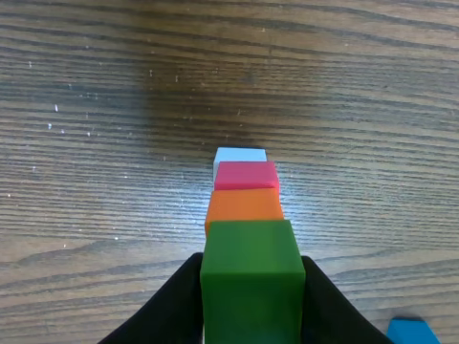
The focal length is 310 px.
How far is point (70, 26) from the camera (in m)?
0.151
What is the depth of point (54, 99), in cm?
16.2
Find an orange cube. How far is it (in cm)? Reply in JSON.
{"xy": [243, 204], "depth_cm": 10.6}
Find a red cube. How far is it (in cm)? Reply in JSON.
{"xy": [248, 174], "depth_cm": 12.4}
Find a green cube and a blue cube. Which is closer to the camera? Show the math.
Green cube: pixel (252, 268), depth ≈ 7.6 cm
Blue cube: pixel (413, 331), depth ≈ 20.7 cm
Comparison: 7.6 < 20.7
Answer: green cube
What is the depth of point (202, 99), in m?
0.163
